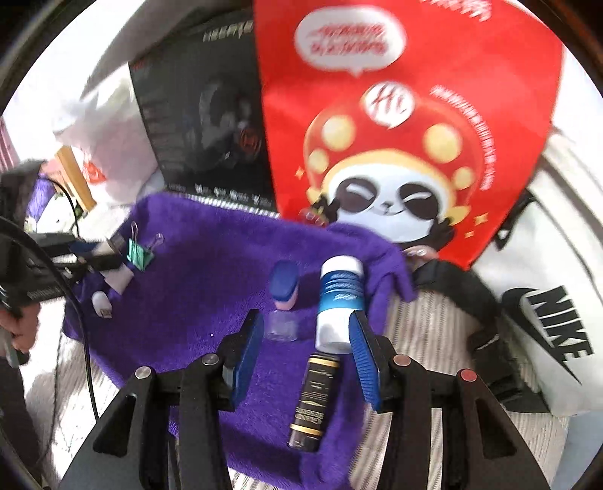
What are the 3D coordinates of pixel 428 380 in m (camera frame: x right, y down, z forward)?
(0.040, 0.041, 0.061)

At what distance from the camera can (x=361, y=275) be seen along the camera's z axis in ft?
0.628

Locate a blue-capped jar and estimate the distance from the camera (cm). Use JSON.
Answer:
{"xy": [285, 284], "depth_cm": 18.1}

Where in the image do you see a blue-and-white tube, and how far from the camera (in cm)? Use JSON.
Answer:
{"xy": [339, 302], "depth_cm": 16.8}

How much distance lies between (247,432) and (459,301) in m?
0.227

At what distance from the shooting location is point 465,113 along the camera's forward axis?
0.108 meters

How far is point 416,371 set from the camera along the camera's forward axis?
0.066 meters

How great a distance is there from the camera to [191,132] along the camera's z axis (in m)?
0.222

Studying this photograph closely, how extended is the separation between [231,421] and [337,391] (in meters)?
0.087

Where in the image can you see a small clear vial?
(281, 326)

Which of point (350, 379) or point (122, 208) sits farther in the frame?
point (122, 208)

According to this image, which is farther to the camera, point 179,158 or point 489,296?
point 179,158

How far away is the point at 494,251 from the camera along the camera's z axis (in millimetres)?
173

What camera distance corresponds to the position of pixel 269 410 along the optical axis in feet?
0.486

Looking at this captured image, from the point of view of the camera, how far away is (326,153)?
6.97 inches

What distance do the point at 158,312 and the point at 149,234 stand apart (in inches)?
4.92

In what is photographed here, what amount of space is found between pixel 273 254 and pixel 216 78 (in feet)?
0.628

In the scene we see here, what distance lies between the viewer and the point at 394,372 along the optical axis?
0.069 metres

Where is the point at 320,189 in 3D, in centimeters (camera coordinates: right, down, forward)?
(1.3, -6.1, 20.4)

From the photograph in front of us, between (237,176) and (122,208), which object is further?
(122,208)
